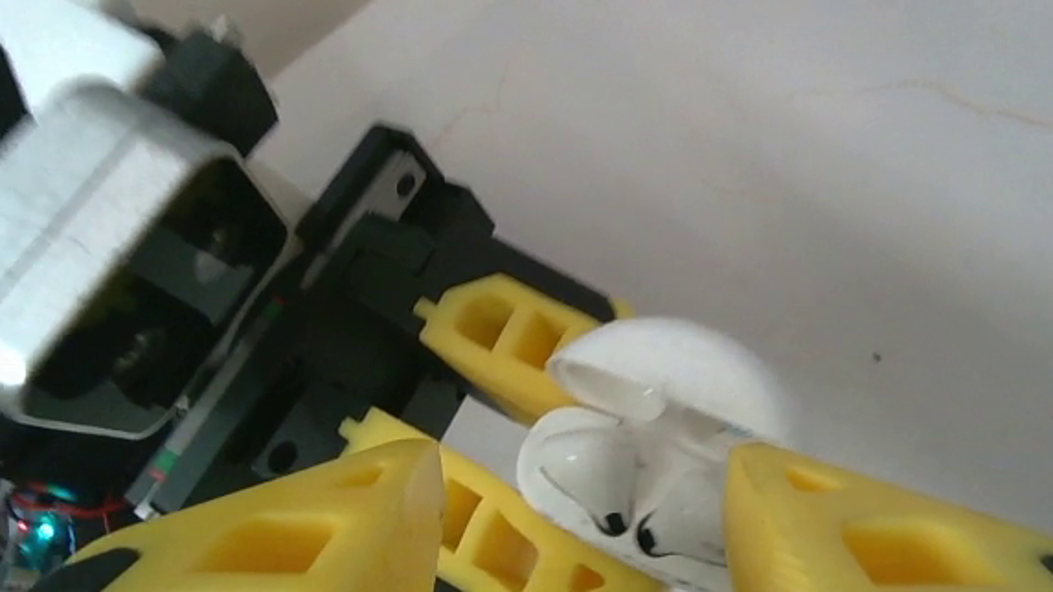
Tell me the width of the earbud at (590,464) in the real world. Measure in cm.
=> 1.4
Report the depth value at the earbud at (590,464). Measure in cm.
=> 12.2
